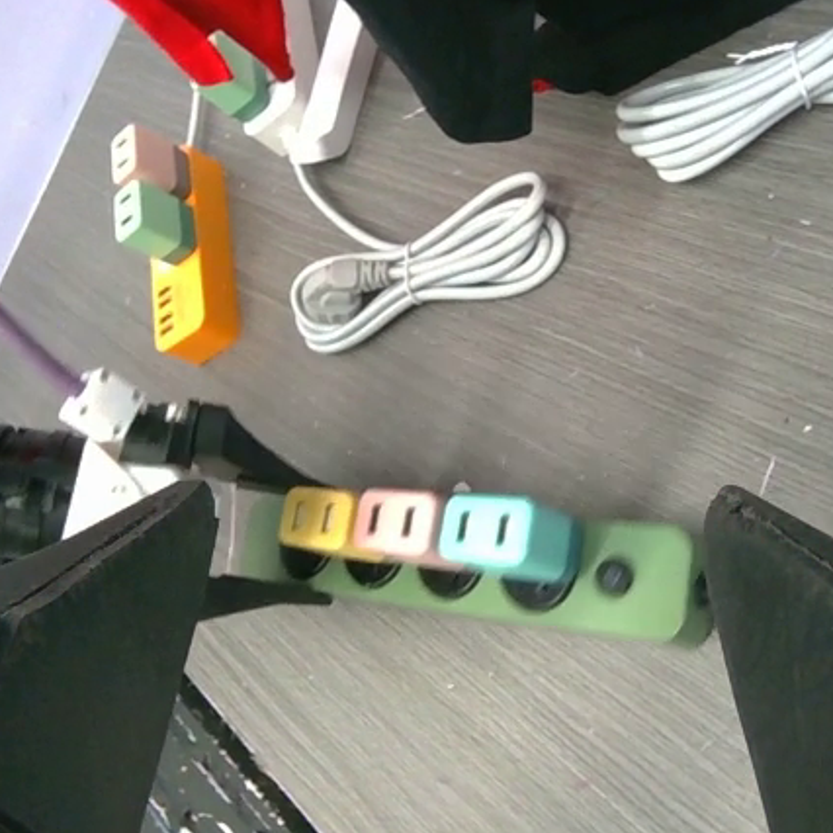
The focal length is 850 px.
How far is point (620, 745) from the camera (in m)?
0.353
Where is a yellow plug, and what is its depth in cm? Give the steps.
Pixel: (321, 509)
Opposite edges: (327, 552), (338, 490)
Span in the image = sqrt((338 - 327)^2 + (552 - 490)^2) = 63 px
True span: about 2.7 cm
Depth = focal length * true span / span in the image = 850 * 2.7 / 63 = 36.4 cm
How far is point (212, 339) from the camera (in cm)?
55.9
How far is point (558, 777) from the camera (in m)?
0.365
